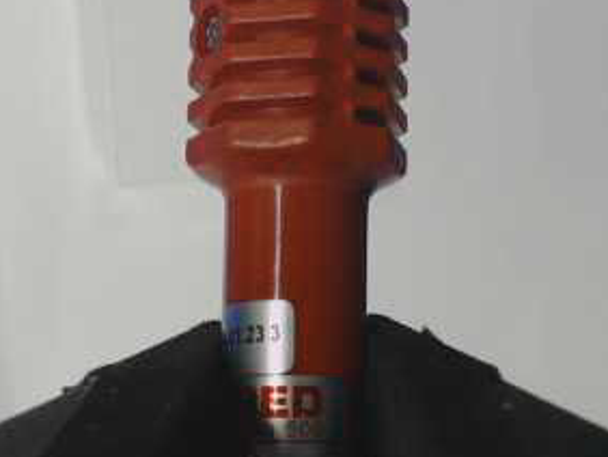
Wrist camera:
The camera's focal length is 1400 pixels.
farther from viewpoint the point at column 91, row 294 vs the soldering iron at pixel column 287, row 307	the point at column 91, row 294
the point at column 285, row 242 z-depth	153 millimetres
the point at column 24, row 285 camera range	326 millimetres
